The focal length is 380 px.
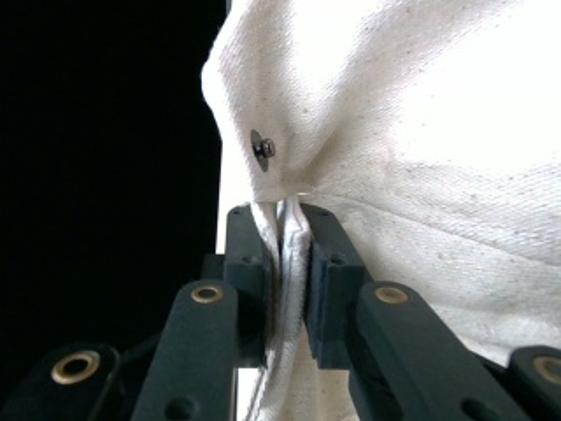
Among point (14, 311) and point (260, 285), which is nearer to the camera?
point (260, 285)

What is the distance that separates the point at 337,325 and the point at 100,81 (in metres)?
1.072

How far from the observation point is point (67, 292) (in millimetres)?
1029

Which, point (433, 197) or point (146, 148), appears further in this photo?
point (146, 148)

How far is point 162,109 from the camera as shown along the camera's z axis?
1052 mm

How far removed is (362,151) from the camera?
0.609ft

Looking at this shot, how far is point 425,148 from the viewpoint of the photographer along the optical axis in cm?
18.5

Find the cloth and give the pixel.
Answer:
(444, 176)

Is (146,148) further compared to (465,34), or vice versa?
(146,148)

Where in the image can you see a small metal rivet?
[263, 148]

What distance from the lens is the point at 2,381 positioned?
984mm

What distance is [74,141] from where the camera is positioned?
3.156 feet

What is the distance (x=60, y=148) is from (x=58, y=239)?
0.816 feet

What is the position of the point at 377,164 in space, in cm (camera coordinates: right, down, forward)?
(4.6, -2.2, 18.7)

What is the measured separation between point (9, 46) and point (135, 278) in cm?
69.2

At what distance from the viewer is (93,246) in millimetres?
1041

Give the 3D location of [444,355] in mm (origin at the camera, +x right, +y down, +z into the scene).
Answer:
(26, 23, 64)

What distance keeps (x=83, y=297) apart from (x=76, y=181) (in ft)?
1.114

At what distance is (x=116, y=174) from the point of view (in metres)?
1.031
